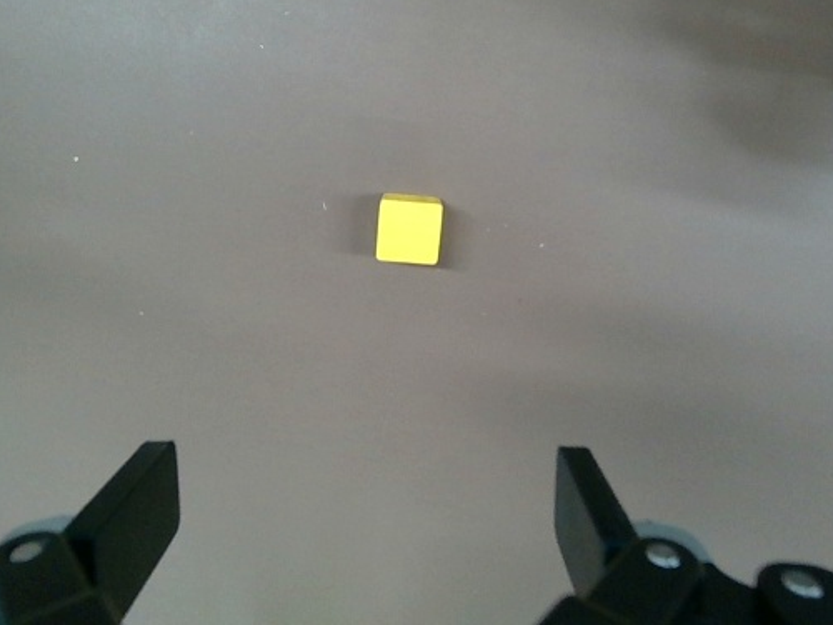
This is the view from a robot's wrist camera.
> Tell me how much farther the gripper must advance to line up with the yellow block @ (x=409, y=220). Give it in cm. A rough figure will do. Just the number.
35
